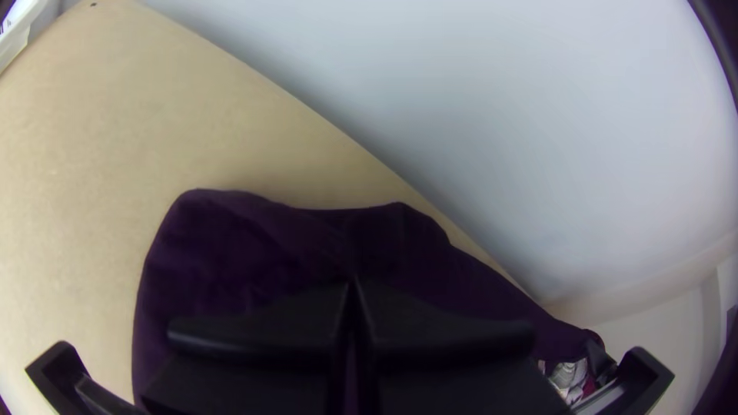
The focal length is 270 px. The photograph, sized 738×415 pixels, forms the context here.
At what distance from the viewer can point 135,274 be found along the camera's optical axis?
98 mm

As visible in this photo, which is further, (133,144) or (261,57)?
(261,57)

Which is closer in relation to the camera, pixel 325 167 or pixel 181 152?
pixel 181 152

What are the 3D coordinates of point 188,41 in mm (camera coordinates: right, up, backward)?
(-127, 135, -147)

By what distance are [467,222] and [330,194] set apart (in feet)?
1.210

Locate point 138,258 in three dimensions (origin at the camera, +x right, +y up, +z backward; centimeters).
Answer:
(-10.8, -2.3, -10.2)

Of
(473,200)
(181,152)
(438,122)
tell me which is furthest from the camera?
(473,200)

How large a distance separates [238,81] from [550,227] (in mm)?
567

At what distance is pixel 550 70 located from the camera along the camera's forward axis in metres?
0.203

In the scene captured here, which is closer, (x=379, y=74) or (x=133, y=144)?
(x=133, y=144)

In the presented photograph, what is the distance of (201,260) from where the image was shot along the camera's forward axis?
0.384 ft

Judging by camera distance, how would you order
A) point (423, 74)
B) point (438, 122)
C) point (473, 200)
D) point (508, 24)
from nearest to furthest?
point (508, 24)
point (423, 74)
point (438, 122)
point (473, 200)

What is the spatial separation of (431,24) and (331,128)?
0.157 metres

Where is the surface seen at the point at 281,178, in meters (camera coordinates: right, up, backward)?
(-0.046, 0.023, -0.173)

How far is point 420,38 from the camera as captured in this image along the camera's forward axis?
0.230 m

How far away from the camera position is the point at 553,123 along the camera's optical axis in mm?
256

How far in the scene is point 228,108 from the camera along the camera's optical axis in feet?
0.523

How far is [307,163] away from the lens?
190mm

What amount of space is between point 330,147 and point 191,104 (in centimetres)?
11.3

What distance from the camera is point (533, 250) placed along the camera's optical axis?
0.514 meters

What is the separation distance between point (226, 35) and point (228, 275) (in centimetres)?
30.5

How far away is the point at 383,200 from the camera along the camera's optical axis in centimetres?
22.9

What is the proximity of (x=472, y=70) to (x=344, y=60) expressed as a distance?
14.7cm
